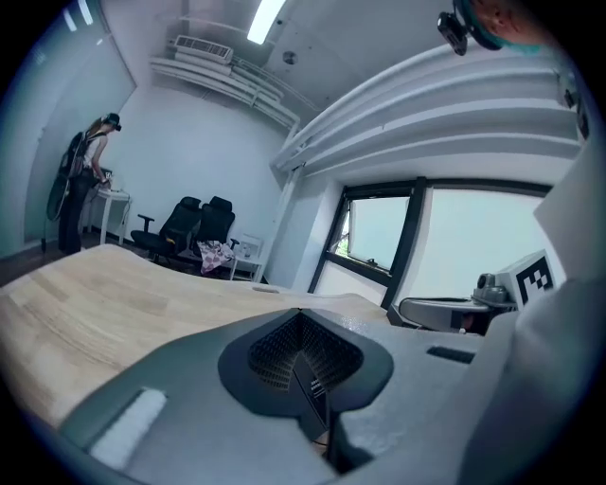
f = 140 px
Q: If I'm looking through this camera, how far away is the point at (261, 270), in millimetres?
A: 2133
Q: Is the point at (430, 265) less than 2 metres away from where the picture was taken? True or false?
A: true
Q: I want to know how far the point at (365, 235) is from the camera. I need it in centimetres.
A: 163.5
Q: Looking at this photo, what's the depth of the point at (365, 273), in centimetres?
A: 126.8
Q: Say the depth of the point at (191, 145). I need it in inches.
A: 64.4
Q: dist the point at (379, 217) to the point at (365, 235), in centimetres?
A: 27.7
